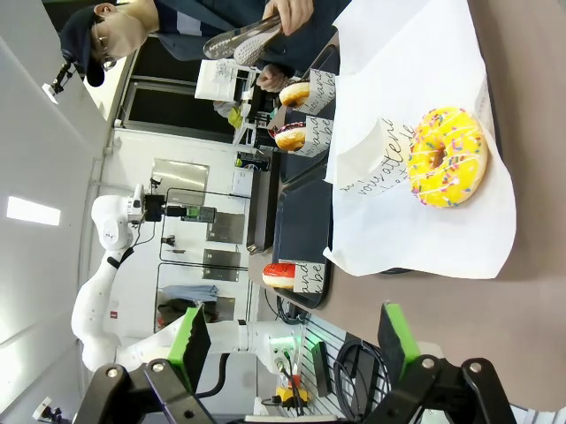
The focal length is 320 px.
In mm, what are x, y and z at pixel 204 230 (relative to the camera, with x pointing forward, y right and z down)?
(2468, -572, 70)

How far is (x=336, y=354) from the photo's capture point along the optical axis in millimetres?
695

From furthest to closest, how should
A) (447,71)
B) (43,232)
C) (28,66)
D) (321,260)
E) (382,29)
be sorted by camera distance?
(43,232) → (28,66) → (321,260) → (382,29) → (447,71)

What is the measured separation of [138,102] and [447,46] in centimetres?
299.2

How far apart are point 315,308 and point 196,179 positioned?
92.75 inches

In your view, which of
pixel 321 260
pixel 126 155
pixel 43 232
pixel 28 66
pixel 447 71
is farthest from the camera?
pixel 126 155

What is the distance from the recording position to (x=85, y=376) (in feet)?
8.085

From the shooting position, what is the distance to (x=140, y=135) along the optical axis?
2.634 metres

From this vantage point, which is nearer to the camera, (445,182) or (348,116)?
(445,182)

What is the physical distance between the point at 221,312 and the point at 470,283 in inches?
95.73

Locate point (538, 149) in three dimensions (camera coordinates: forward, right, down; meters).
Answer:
(0.182, 0.195, -0.054)

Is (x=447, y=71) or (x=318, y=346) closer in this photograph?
(x=447, y=71)

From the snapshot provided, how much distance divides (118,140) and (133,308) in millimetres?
1491

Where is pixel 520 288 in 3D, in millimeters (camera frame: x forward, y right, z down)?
(193, 184, 50)

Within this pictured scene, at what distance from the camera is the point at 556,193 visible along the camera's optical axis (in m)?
0.167

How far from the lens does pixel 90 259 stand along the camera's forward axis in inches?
101.59

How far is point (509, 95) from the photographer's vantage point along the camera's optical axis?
0.668 ft

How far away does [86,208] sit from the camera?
246.0 cm

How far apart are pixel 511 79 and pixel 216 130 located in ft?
9.077

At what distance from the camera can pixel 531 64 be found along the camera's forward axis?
0.177m

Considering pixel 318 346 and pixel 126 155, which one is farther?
pixel 126 155

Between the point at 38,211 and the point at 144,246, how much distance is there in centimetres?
92.3

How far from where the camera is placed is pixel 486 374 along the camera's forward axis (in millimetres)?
76
